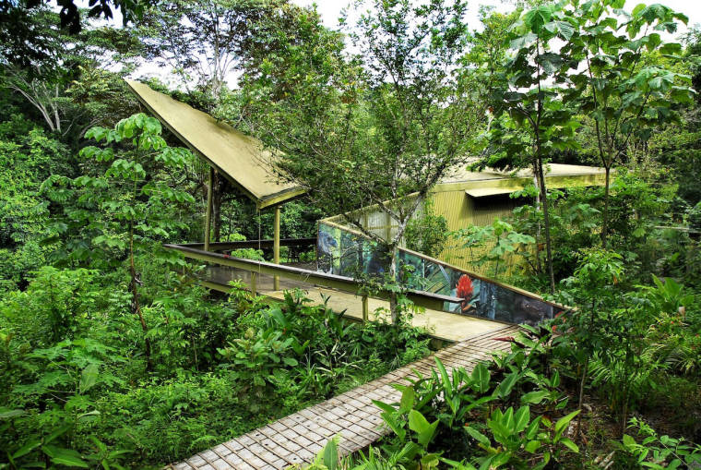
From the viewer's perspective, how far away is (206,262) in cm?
834

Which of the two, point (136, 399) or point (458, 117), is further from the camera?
point (458, 117)

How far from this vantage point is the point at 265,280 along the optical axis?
8328 millimetres

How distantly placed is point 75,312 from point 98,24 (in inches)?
736

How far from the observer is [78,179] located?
3883 mm

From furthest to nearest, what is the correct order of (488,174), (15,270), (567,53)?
(15,270) > (488,174) > (567,53)

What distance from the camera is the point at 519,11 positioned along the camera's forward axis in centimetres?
451

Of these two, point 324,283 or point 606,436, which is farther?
point 324,283

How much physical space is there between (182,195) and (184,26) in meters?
15.0

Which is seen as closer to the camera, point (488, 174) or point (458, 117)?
point (458, 117)

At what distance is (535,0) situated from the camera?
8602 millimetres

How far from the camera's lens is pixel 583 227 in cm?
711

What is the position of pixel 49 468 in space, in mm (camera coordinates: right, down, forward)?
(-1827, 1416, 2449)

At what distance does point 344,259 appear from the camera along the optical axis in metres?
6.62

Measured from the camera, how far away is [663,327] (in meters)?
3.45

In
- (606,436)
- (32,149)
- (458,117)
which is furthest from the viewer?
(32,149)

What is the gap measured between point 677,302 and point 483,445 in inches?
87.7

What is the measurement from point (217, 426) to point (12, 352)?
1.67 metres

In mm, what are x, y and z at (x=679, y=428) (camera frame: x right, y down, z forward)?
(2713, 1598, 3330)

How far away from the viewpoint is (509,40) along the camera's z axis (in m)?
3.70

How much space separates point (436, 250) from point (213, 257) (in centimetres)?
437

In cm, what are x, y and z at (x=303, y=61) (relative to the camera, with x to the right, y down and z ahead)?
(-60, -225, 524)

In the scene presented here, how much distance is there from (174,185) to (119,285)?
33.4ft
